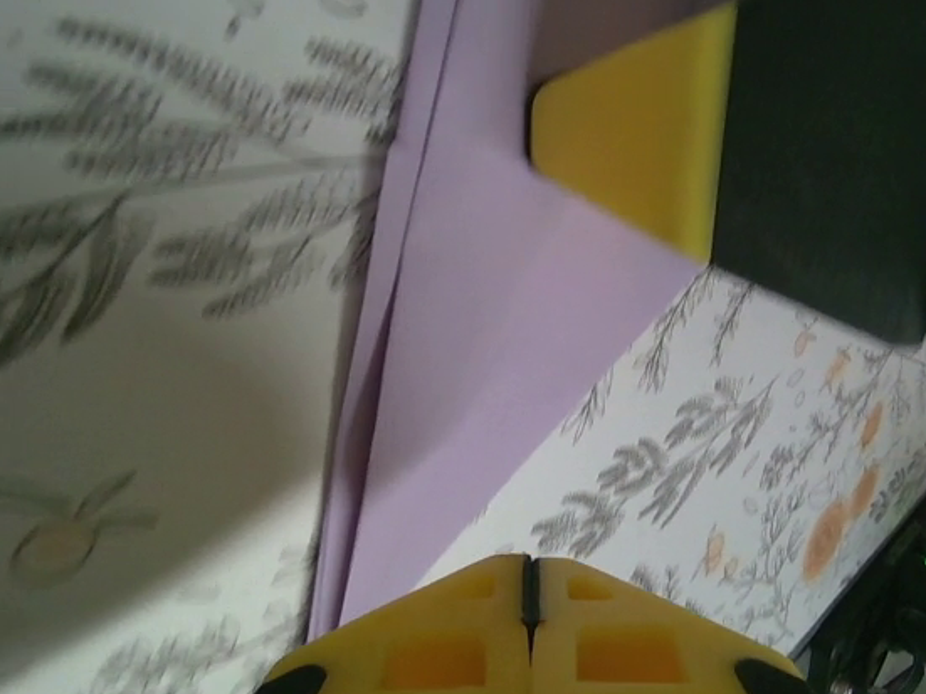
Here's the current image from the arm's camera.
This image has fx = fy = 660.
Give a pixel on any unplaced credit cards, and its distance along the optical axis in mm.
Not visible
Determine the left-right offset of the paper located at column 478, row 352 from the fingertips.
Left by 9 mm
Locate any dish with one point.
Can't see any dish
